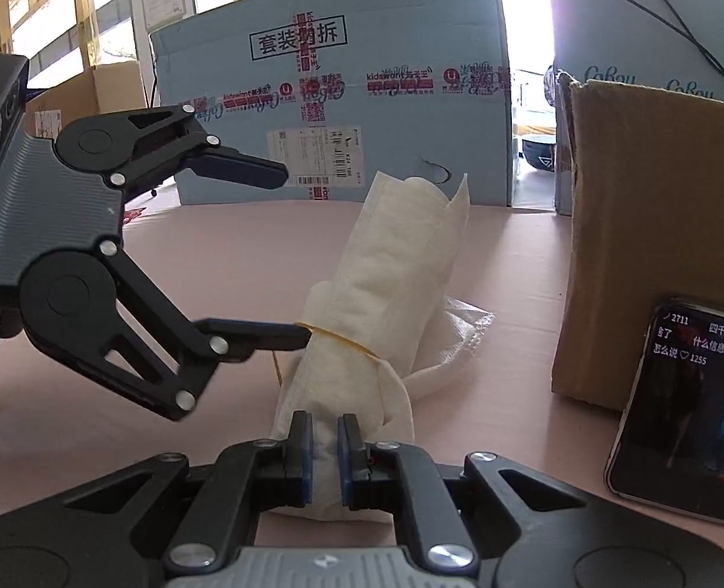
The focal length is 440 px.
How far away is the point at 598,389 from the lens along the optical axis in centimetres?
16.6

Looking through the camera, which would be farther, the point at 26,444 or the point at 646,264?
the point at 26,444

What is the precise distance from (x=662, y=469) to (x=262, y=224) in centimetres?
43.7

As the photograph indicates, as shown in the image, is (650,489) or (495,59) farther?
(495,59)

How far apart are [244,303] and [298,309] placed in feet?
0.144

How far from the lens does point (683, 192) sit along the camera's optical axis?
0.107 meters

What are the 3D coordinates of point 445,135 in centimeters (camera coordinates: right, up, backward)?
(9.1, 17.0, -44.6)

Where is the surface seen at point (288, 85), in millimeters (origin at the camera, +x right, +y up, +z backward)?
(-84, 253, -483)

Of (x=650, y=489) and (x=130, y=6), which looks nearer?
(x=650, y=489)

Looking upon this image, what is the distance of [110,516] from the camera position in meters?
0.056

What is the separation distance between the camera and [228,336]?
0.179 m

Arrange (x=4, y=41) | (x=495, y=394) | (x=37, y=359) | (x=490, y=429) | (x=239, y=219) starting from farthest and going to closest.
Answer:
1. (x=4, y=41)
2. (x=239, y=219)
3. (x=37, y=359)
4. (x=495, y=394)
5. (x=490, y=429)

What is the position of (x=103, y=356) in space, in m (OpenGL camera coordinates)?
(-0.097, -0.023, -0.145)

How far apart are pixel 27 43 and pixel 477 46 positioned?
4717 mm

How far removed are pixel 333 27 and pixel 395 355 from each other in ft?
1.378

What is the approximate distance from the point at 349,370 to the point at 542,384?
0.105 meters

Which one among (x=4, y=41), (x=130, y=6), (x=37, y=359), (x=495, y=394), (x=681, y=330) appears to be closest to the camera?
(x=681, y=330)

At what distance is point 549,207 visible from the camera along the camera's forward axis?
1.488 ft

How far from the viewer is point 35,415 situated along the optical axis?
205mm

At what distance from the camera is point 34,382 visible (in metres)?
0.235

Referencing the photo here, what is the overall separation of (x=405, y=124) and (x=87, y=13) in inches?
139.46

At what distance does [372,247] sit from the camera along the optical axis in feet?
0.613

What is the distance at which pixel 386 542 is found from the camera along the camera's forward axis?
12.9cm
